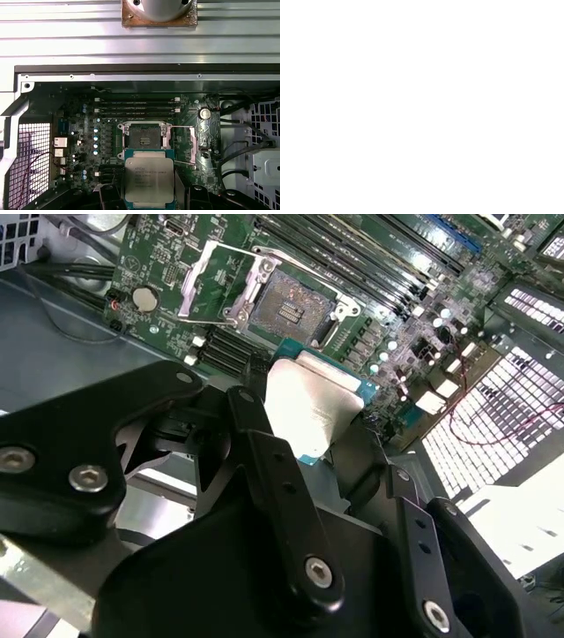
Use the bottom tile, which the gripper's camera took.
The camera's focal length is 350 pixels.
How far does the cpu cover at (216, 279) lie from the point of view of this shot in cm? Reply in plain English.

The range from the camera to the cpu cover at (216, 279) is 28.7 centimetres.

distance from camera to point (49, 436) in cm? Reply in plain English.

Point (49, 436) is at a depth of 6.4 centimetres.

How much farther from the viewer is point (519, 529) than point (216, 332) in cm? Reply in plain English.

The depth of point (519, 529) exceeds that of point (216, 332) by 18.4 centimetres.

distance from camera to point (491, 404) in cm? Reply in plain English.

Point (491, 404) sits 27.4 centimetres from the camera.

